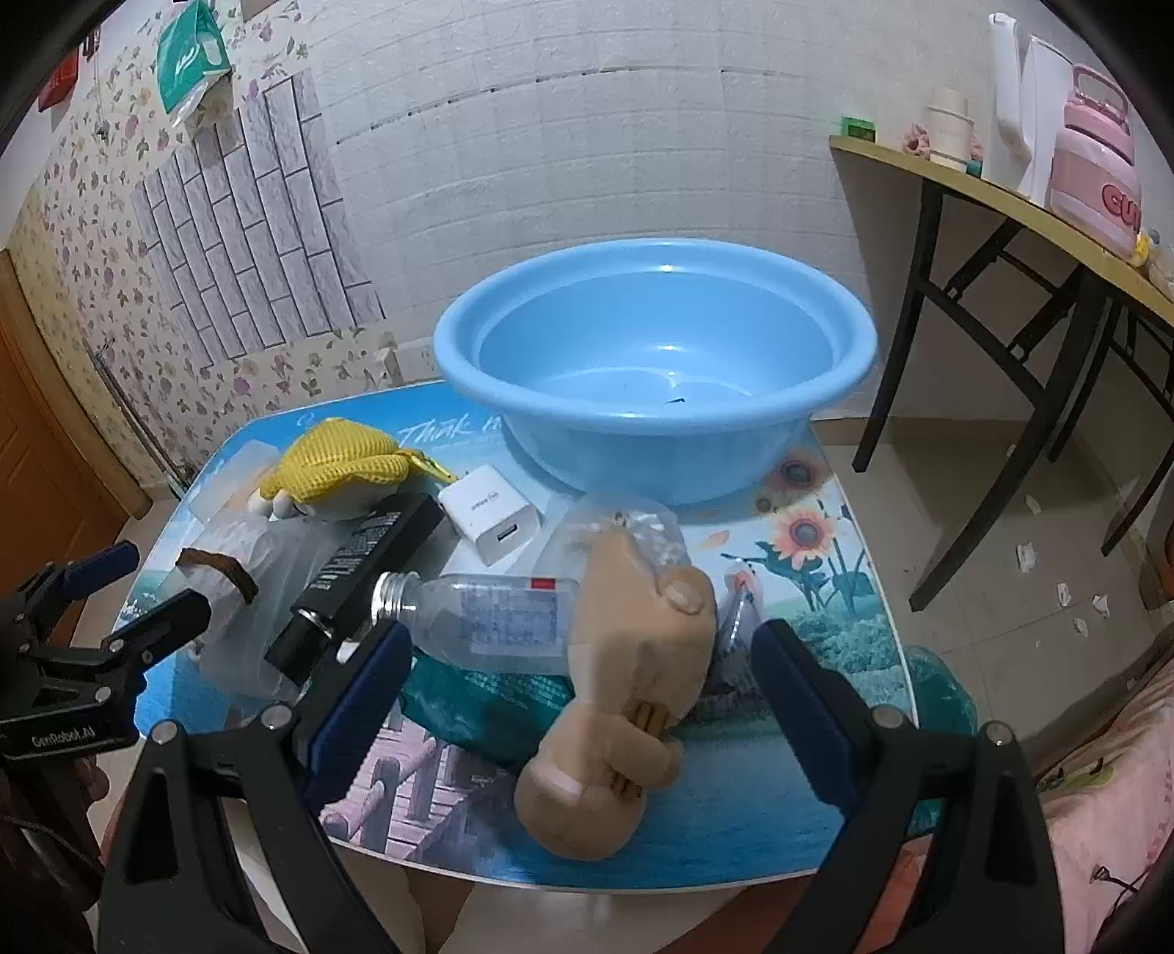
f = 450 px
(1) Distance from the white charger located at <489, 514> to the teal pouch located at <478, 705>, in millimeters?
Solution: 99 millimeters
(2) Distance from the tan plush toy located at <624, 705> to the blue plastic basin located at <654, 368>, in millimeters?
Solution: 277 millimeters
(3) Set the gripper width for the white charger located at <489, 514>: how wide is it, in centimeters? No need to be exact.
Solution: 4 centimeters
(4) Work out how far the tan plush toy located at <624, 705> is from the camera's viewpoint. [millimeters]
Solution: 125 millimeters
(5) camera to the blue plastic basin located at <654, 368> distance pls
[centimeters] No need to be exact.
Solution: 34 centimeters
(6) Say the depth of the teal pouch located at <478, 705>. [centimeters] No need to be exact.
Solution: 16 centimeters
